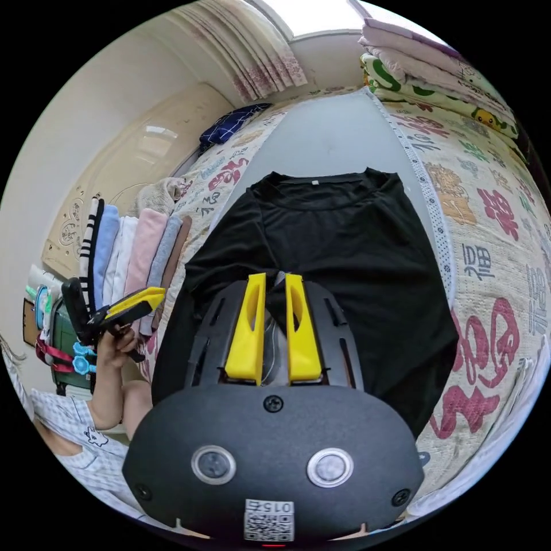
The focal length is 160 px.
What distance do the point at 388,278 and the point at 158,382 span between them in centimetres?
53.6

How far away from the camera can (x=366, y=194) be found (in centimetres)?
23.8

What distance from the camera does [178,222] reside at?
476 millimetres

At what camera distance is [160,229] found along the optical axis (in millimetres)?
431

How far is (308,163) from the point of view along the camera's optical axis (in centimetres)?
35.0

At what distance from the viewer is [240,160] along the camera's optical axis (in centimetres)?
55.8

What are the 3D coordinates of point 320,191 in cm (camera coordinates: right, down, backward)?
(8.8, -17.5, -29.0)

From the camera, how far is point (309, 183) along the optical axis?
0.310 metres

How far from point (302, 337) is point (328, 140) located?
545 mm

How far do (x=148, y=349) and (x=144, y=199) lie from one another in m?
0.783

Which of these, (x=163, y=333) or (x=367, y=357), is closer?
(x=367, y=357)

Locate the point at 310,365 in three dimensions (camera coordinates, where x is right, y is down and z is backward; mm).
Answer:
(14, 36, -61)

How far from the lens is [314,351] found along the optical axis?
0.067 meters

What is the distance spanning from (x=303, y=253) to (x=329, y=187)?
0.157 metres

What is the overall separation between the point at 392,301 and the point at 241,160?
0.703 metres

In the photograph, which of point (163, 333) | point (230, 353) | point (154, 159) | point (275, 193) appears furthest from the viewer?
point (154, 159)

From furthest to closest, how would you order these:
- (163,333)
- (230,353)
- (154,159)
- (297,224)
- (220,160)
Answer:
(154,159), (220,160), (163,333), (297,224), (230,353)

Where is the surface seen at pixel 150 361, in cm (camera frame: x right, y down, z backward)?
(-37.7, 24.5, -35.6)

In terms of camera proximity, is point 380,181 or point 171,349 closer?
point 380,181

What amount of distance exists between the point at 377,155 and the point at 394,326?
1.234 feet

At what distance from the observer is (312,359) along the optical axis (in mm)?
64

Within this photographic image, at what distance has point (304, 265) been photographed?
0.248m

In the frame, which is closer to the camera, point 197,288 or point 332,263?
point 332,263
